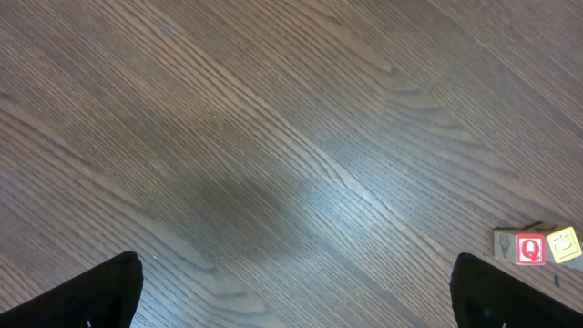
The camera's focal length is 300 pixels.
1. Determine the left-right offset of the yellow block at (563, 242) from the fingertips. (Unit: centimeters)
27.2 centimetres right
2. Looking down the gripper's axis, how far ahead of the tips is the yellow block at (563, 242) (centimeters)?
15.9 centimetres
